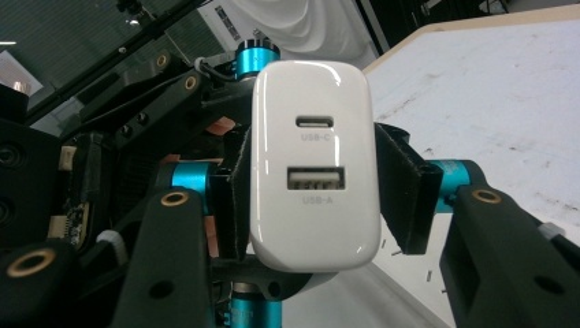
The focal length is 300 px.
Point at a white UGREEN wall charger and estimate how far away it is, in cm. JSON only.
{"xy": [335, 228], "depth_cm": 6.0}
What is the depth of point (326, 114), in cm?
6.7
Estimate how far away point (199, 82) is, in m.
0.103
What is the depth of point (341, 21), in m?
1.689
